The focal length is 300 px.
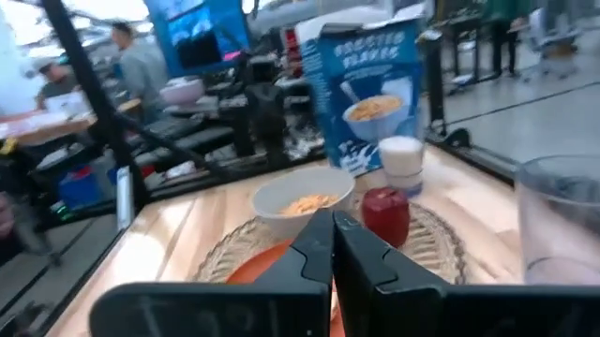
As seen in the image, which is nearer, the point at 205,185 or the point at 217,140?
the point at 205,185

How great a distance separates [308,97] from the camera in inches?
25.75

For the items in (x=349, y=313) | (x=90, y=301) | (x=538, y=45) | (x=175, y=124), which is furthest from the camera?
(x=538, y=45)

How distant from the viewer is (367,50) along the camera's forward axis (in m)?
0.622

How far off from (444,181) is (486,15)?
4857mm

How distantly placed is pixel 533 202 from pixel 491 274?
0.148 m

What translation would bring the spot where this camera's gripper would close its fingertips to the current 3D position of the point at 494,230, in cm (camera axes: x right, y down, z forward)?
(25.2, 6.5, 30.6)

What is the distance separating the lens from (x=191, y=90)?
4.970 ft

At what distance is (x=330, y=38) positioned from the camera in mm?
606

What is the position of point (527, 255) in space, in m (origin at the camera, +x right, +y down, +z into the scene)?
(0.204, 0.078, 0.274)

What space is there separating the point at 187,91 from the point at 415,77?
120.1 cm

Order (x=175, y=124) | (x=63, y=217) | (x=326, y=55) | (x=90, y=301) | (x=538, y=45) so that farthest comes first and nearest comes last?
(x=538, y=45), (x=175, y=124), (x=63, y=217), (x=326, y=55), (x=90, y=301)

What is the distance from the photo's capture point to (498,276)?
34.4cm

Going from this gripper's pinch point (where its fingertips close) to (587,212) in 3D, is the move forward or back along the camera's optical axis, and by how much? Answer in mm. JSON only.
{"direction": "forward", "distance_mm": 104}

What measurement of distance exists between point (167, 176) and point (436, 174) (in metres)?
0.790

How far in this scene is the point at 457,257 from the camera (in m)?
0.371

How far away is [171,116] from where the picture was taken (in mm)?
1636

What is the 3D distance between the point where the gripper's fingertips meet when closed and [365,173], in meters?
0.590

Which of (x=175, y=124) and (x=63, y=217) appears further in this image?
(x=175, y=124)

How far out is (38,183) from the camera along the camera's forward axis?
30.35 inches

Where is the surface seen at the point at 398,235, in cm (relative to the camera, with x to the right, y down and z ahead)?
(12.5, 8.6, 39.6)

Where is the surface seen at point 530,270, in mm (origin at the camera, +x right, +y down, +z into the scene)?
(212, 94, 281)

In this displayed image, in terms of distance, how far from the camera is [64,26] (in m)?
0.617

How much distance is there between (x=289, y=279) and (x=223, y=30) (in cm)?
139.6

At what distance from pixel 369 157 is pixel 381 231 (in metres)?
0.311

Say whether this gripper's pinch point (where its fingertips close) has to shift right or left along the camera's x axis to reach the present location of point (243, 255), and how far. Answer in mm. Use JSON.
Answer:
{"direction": "left", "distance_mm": 108}
